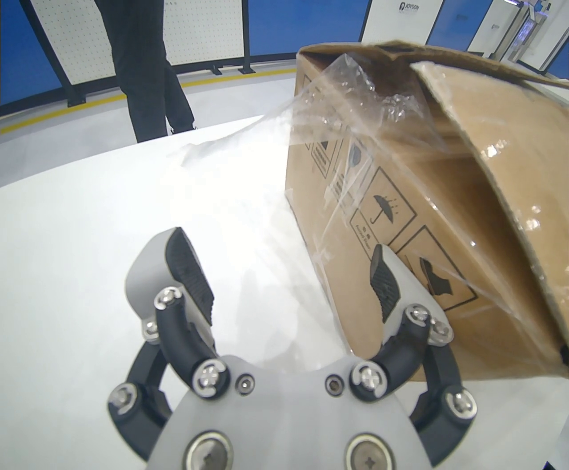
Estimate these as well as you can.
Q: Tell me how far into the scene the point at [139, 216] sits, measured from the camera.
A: 253 mm
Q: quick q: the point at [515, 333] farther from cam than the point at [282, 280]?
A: No
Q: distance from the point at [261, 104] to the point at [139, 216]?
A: 1798 mm
